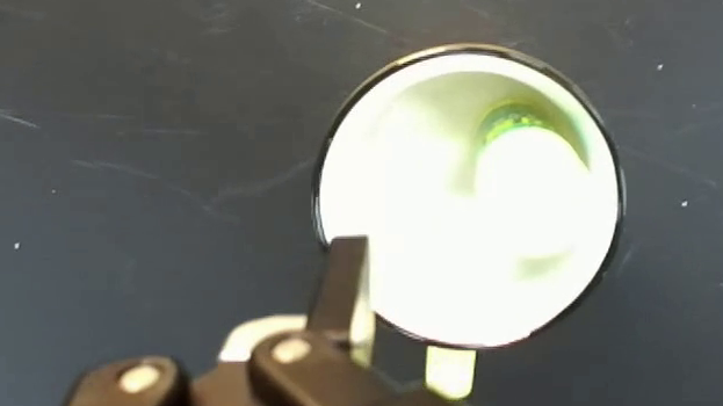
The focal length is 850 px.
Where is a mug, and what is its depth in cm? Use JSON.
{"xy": [409, 133], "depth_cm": 29.9}
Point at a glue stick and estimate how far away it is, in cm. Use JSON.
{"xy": [537, 183], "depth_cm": 24.0}
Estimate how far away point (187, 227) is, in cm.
35.9
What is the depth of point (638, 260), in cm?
34.9
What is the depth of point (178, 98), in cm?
34.8
